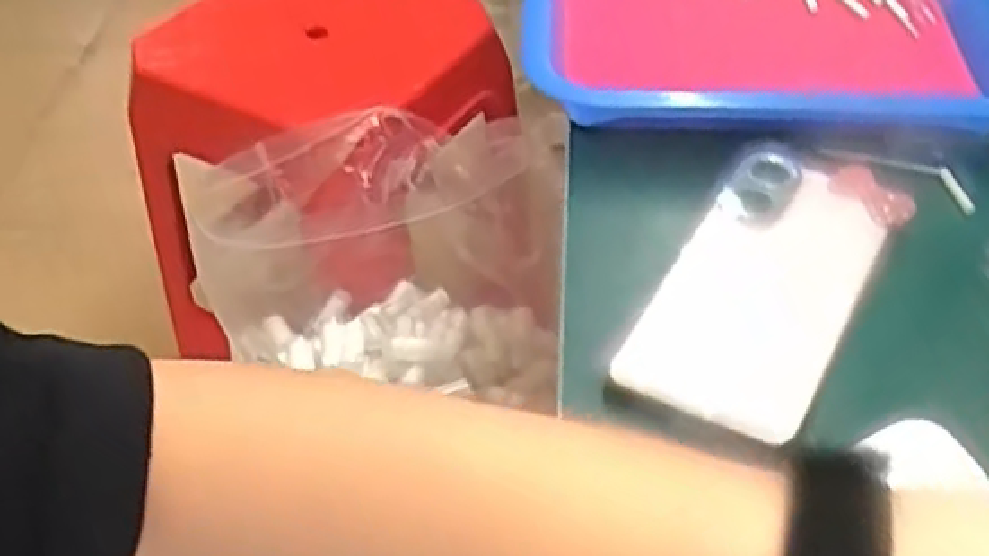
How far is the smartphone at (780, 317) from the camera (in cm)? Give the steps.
Edge pixels: (846, 163), (707, 428)
Real size across the line of sight ≈ 13.2 cm
Size in pixels = √((846 − 707)² + (428 − 163)²) = 299 px
Focal length ≈ 1020 px
Distance from the camera = focal length × real size ÷ size in pixels = 1020 × 13.2 ÷ 299 = 45.0 cm
